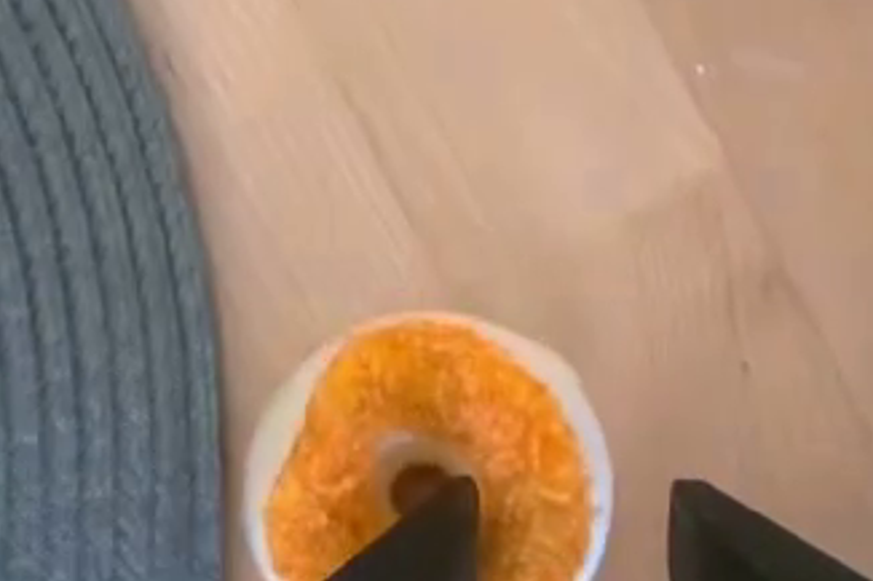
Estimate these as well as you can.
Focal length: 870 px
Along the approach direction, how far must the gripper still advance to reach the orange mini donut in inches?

0.4 inches

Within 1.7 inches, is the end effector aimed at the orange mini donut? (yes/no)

yes

